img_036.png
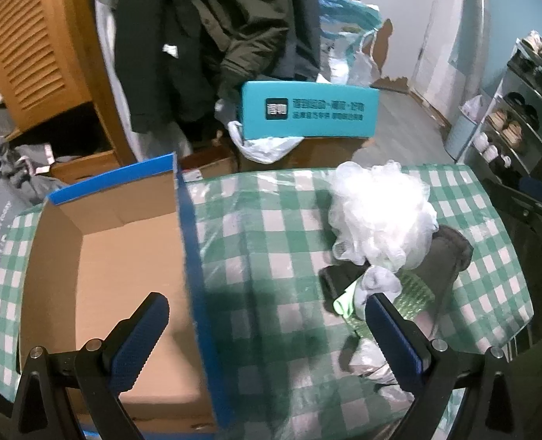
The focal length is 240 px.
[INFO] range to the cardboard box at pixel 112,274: 291 millimeters.
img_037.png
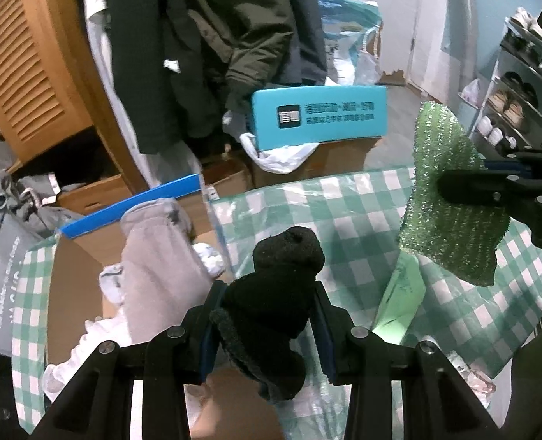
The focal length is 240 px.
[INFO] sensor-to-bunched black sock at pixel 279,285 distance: 96 millimeters.
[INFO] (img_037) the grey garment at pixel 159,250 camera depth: 228 millimeters.
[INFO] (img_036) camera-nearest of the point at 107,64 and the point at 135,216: The point at 135,216.
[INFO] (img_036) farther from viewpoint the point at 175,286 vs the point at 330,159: The point at 330,159.
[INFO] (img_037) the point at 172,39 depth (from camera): 376 millimeters.
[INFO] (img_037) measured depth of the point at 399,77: 1434 millimeters.
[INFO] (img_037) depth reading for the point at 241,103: 453 millimeters.
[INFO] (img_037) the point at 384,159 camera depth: 957 millimeters.
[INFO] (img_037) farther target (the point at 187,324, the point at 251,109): The point at 251,109.
